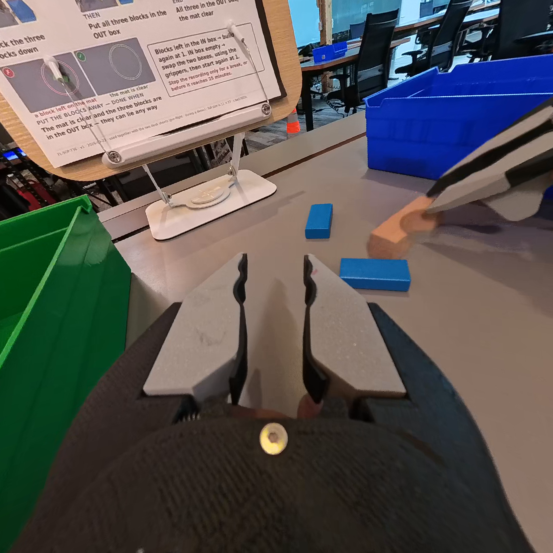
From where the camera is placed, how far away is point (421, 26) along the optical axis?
8.403 feet

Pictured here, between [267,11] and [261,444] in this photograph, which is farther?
[267,11]

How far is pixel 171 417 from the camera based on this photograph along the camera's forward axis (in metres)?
0.057

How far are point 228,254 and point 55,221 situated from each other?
0.190m

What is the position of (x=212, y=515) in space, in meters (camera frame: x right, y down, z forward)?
(-0.011, 0.041, 0.040)

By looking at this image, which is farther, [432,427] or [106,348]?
[106,348]

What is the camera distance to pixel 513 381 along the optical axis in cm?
14.9

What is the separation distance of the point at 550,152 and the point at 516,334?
0.129m

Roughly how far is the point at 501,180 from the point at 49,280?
1.102 ft

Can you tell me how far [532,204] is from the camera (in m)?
0.196

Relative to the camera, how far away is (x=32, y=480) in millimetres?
100

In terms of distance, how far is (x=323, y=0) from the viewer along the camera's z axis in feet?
14.159

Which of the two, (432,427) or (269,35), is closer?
(432,427)

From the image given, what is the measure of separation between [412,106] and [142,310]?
417mm

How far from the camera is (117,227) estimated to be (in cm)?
42.6

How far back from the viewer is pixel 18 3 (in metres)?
0.205

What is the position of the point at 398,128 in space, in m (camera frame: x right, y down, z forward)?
(0.174, -0.210, 0.331)

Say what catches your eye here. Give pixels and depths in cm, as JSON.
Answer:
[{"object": "white stand", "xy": [209, 203], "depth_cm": 40.5}, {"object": "green bin", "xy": [45, 284], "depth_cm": 14.1}, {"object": "arch", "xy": [395, 230], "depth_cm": 24.1}, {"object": "blue bin", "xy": [449, 119], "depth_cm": 28.2}]
